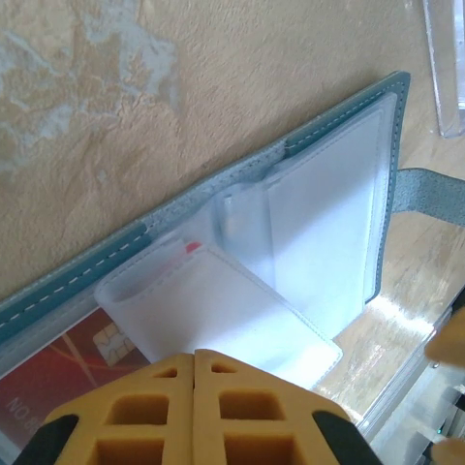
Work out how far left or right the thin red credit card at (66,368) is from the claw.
0.026 meters left
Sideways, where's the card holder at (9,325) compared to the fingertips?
0.034 meters left
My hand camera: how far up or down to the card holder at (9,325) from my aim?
0.025 meters up
